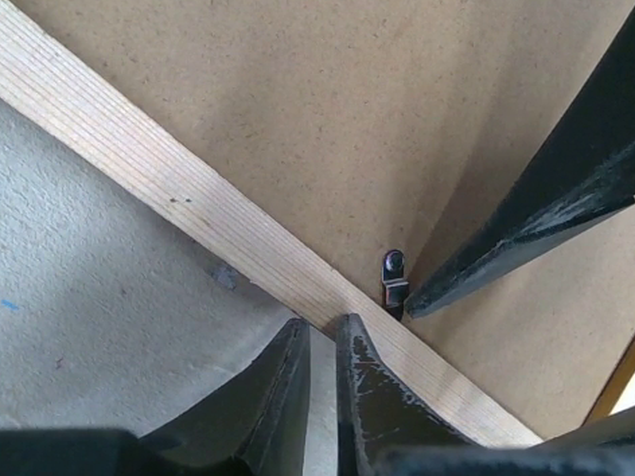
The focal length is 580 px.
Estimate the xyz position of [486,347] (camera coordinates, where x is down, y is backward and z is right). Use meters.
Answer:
(0.036, -0.186, 0.055)

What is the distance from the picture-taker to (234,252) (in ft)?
0.42

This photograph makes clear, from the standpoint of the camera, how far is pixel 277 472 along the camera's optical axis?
8.1 cm

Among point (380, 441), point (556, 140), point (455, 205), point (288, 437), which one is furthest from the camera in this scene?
point (455, 205)

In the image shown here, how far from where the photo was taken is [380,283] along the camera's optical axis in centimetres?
16.1

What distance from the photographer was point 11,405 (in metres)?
0.14

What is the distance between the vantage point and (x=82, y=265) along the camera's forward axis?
135 mm

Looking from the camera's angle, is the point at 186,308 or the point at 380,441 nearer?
the point at 380,441

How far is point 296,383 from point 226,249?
3.5cm

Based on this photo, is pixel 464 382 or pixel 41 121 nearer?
pixel 41 121

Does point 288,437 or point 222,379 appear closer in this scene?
point 288,437

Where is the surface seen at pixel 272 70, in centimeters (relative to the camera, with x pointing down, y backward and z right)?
(-3.9, -13.4, -1.0)

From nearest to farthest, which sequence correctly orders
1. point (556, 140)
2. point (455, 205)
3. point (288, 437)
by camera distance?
point (288, 437) < point (556, 140) < point (455, 205)

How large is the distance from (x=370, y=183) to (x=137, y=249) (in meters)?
0.06

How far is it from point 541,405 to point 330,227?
114mm

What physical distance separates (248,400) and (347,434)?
2.2 centimetres

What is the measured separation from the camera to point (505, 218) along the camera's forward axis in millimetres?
129

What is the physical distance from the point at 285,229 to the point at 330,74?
0.04m

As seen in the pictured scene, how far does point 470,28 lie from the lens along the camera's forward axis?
157 mm

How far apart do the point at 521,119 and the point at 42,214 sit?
0.13 metres

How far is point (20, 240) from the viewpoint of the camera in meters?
0.13

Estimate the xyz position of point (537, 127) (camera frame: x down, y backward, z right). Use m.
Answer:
(-0.035, -0.176, 0.069)

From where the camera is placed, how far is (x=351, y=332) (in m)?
0.13
